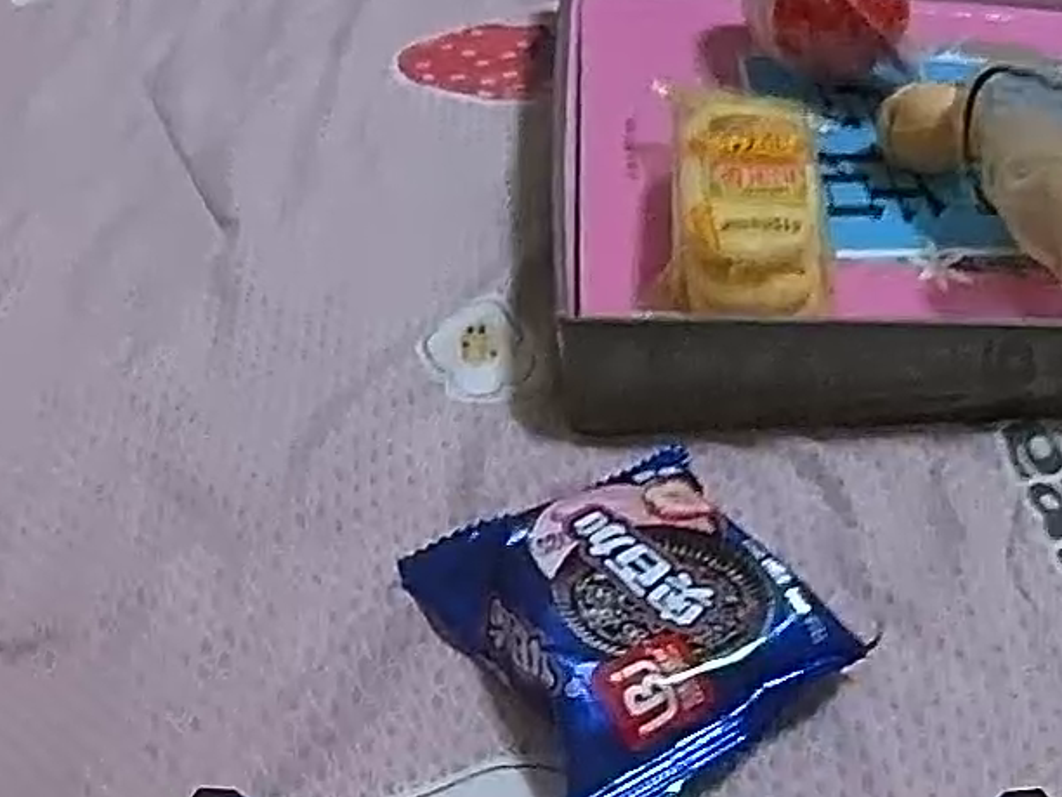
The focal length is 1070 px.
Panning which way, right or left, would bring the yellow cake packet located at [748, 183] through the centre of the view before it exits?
right
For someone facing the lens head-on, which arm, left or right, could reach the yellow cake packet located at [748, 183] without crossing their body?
left
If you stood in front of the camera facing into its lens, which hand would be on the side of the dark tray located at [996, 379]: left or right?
left
